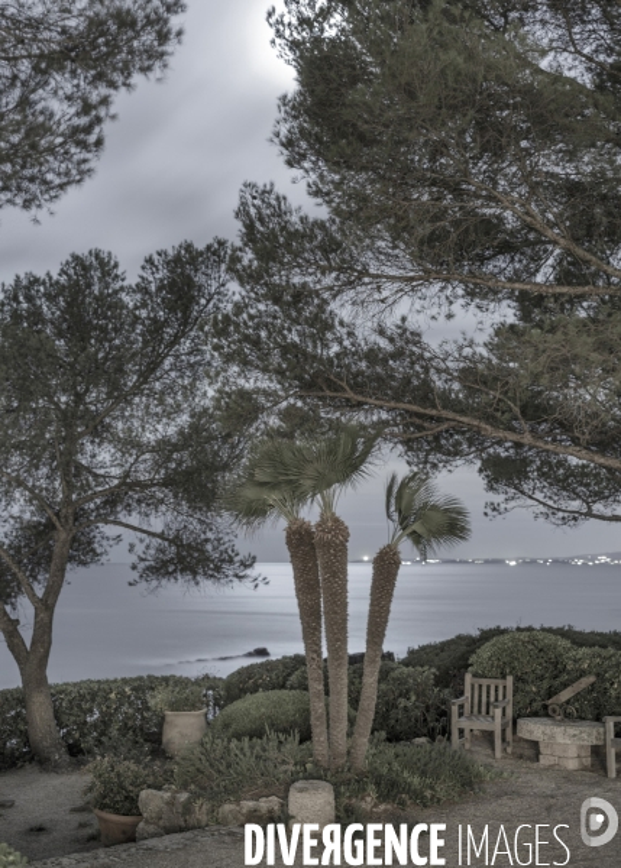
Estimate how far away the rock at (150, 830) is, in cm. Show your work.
Endpoints: (136, 832), (164, 832)
True span: about 21.2 cm
Apparent span = 164 - 136 = 28 px
Focal length: about 880 px
Distance = focal length * true span / apparent span = 880 * 21.2 / 28 = 666.3 cm
